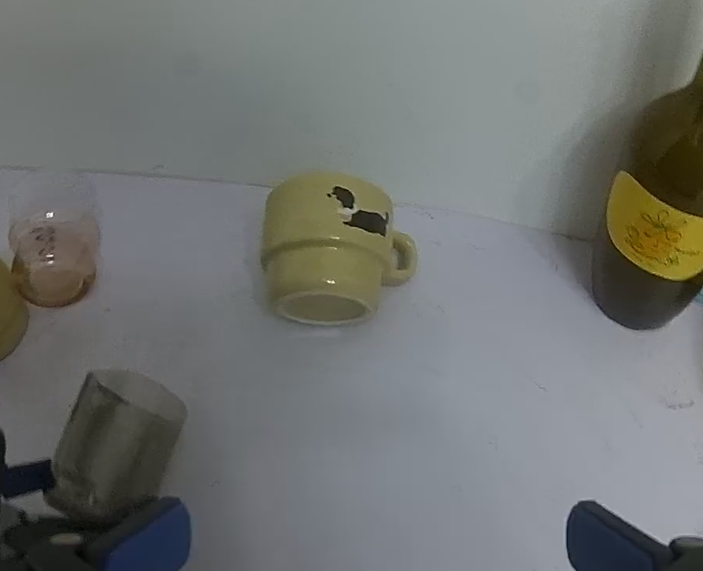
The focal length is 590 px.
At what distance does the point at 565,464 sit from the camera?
0.333 metres

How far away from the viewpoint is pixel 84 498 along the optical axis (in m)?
0.281

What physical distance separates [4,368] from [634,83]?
0.531 metres

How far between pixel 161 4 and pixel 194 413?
1.021ft

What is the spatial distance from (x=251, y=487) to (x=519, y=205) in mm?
301

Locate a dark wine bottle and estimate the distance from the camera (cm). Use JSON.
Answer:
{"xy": [682, 194], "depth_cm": 28.7}

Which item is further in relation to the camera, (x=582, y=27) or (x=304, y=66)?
(x=304, y=66)

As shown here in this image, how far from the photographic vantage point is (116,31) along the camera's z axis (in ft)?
1.394

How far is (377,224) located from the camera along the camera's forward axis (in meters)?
0.380

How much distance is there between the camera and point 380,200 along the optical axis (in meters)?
0.393

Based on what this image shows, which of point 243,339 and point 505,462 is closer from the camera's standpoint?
point 505,462

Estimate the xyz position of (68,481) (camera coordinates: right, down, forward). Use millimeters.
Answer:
(-160, 103, 285)

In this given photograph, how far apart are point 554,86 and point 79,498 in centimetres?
40.6

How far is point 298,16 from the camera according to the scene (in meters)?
0.394

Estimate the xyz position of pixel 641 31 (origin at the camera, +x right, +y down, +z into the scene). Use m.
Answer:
(0.190, -0.180, 0.334)

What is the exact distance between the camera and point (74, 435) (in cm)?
29.9

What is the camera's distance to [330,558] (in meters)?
0.309

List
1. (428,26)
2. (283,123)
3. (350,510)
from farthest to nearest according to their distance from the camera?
1. (283,123)
2. (428,26)
3. (350,510)

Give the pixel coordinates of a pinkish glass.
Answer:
[52,250]
